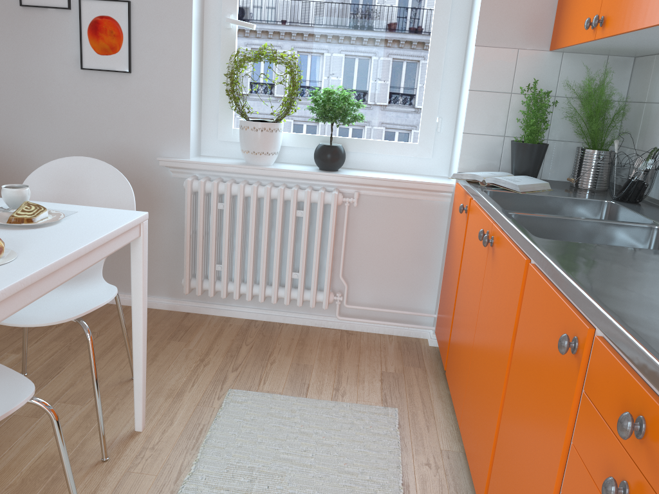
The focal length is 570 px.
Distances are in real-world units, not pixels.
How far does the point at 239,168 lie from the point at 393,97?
833mm

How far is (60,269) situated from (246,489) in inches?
34.6

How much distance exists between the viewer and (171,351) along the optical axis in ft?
8.39

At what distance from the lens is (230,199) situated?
2.71 m

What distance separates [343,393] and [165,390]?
71cm

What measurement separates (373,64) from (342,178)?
0.59 m

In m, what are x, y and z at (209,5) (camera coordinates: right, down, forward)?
(-0.50, -1.15, 2.80)

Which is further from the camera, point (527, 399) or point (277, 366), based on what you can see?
point (277, 366)

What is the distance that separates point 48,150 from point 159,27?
84 centimetres

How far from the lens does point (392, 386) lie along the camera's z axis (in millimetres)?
2394

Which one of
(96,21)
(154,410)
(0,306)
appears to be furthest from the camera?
(96,21)

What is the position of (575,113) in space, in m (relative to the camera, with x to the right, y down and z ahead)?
(1.15, -0.56, 2.49)

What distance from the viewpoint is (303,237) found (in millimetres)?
2711

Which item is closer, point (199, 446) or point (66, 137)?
point (199, 446)

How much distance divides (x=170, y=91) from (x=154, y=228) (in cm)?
69

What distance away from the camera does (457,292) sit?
7.51 ft

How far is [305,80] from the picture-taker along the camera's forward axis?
282 centimetres

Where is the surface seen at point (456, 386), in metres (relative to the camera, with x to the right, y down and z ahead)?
(0.54, 0.55, 2.12)

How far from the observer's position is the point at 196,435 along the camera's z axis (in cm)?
197

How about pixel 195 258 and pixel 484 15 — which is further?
pixel 195 258

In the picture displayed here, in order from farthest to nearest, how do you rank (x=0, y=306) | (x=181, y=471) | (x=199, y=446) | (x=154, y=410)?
(x=154, y=410)
(x=199, y=446)
(x=181, y=471)
(x=0, y=306)

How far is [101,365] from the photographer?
7.83 feet

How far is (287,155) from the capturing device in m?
2.94
